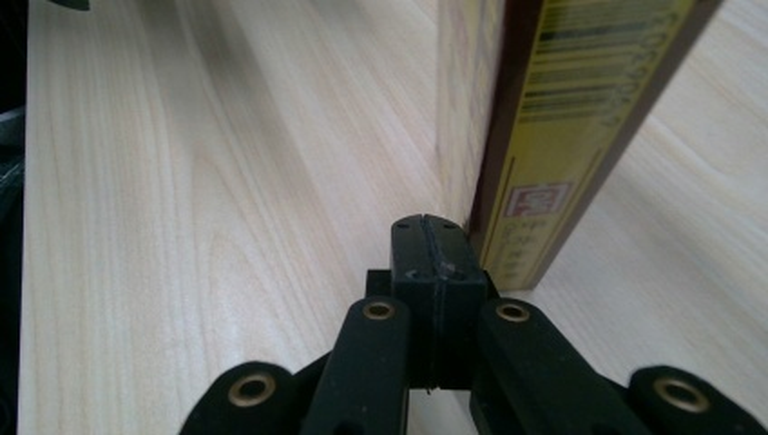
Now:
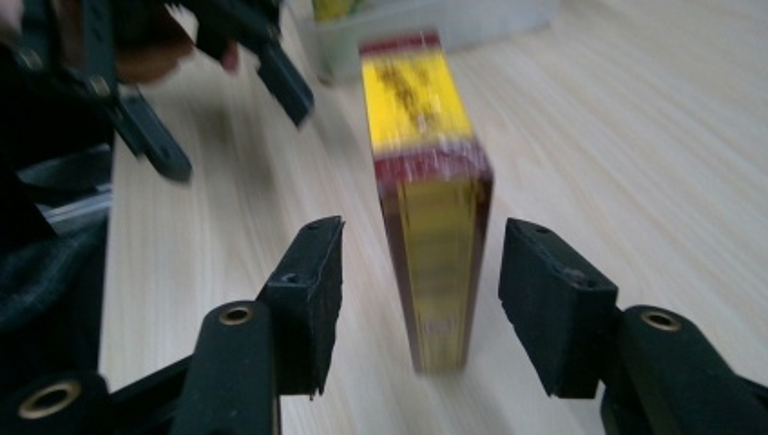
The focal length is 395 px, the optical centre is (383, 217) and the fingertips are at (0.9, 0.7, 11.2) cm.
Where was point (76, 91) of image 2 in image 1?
out of view
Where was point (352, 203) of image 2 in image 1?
[361, 83]
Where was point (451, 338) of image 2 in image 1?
[542, 232]
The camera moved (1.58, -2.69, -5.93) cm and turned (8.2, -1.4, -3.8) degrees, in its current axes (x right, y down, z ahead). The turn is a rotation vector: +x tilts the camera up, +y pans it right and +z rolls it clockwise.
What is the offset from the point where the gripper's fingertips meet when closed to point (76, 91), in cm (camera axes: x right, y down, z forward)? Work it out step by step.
In image 1: out of view, so can't triangulate
Depth: about 15.9 cm
Right of the camera = (x - centre x) * depth / focal length = (76 - 383) * 15.9 / 395 = -12.4 cm
Down from the camera = (y - centre y) * depth / focal length = (91 - 217) * 15.9 / 395 = -5.1 cm
From the fingertips = (right, down, depth) - fingertips = (-12.4, -5.1, 15.9) - (0.9, 0.7, 11.2) = (-13.3, -5.8, 4.7) cm
If I closed now, would that point be between the fingertips? no
